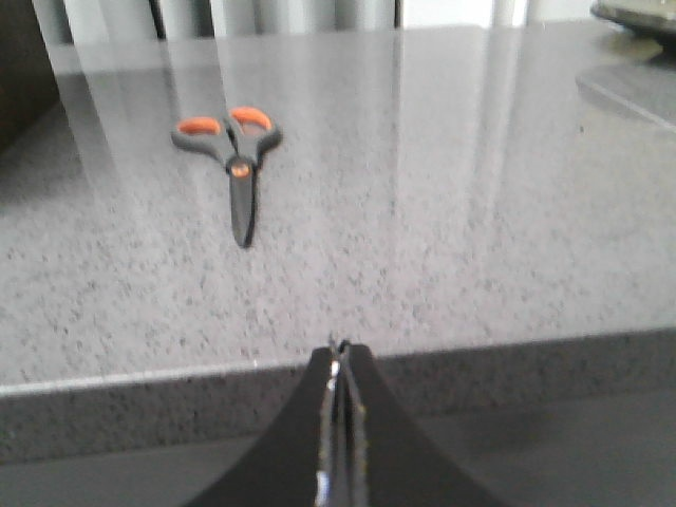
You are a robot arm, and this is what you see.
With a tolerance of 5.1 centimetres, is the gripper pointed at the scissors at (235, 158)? Nope
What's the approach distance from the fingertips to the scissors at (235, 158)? 25.6 centimetres
